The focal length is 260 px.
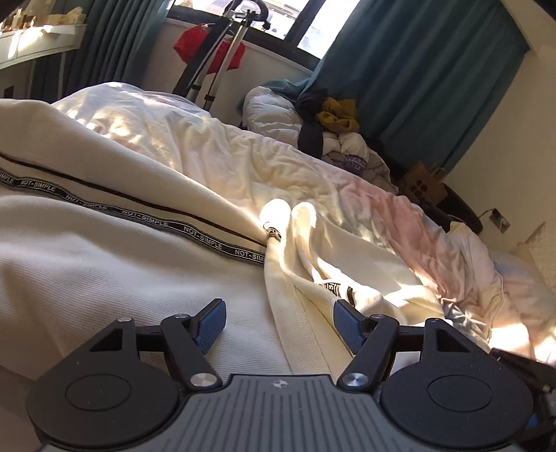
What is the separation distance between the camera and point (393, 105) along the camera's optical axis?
1.525m

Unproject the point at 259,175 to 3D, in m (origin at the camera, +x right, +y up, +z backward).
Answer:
(-0.040, 0.122, -0.456)

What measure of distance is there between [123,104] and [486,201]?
7.227 ft

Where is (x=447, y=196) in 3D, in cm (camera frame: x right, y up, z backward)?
(123.5, 34.4, -163.5)

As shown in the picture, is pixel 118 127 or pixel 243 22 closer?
pixel 118 127

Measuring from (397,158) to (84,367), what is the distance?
6.964 ft

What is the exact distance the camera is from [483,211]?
60.93 inches

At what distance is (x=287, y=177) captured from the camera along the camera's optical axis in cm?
48.9

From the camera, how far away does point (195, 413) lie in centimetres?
4.9

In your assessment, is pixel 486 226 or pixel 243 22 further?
pixel 486 226

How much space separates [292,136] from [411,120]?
45.33 inches

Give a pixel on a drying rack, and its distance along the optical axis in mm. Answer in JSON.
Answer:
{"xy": [232, 51], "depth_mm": 994}

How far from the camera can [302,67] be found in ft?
4.390

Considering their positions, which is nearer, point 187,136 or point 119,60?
point 187,136

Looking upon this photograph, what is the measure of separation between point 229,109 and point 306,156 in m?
1.127

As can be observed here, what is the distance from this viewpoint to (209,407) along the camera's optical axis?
2.02 inches

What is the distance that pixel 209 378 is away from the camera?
6.3 centimetres

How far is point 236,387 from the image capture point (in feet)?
0.193

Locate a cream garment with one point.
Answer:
[104, 264]
